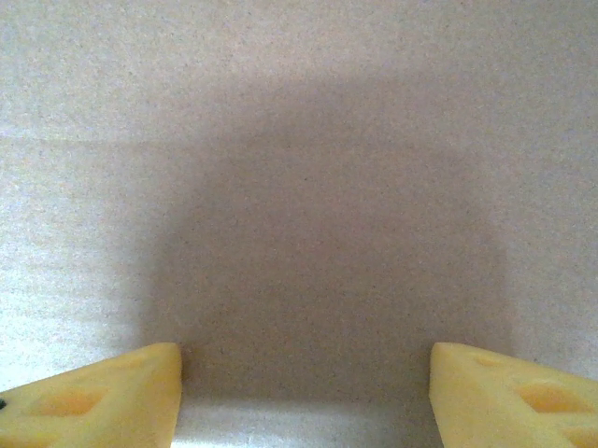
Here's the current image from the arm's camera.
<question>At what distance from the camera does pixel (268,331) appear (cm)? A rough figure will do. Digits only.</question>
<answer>10</answer>
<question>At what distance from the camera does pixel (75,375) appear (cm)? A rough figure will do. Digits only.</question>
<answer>7</answer>
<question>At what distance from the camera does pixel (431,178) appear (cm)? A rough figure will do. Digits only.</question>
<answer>9</answer>
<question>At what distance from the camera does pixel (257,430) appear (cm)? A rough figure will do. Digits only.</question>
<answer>10</answer>
